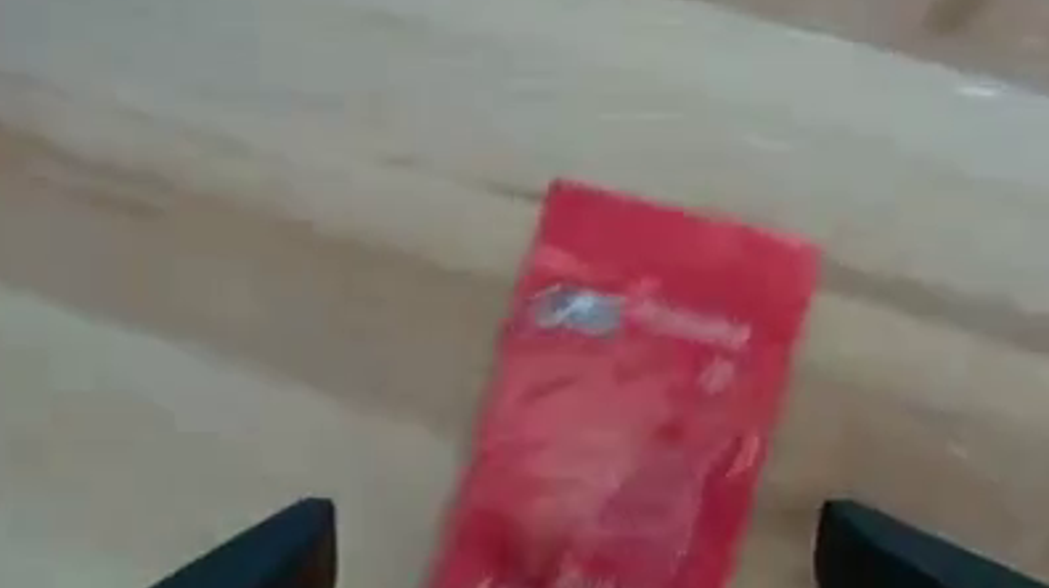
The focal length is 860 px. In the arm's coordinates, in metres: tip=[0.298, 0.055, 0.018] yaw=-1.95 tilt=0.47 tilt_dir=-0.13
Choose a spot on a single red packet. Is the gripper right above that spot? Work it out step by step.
Single red packet: pixel (592, 539)
Going straight down, the gripper lands at: (602, 526)
Error right in the image ≈ -0.002 m
Error up in the image ≈ -0.002 m
Image right, in the arm's axes = (cos(yaw), sin(yaw)) = (cos(-1.95), sin(-1.95)) = (-0.370, -0.929)
Image up, in the arm's axes = (-sin(yaw), cos(yaw)) = (0.929, -0.370)
Move = error right × image right + error up × image up = -0.002 × (-0.370, -0.929) + (-0.002) × (0.929, -0.370) = (-0.001, 0.003) m
New position = tip + move = (0.298, 0.055) + (-0.001, 0.003) = (0.297, 0.058) m
Length of the move = √((-0.001)² + 0.003²) = 0.003 m
Lined up (within 0.02 m)? 0.003 < 0.02, so yes
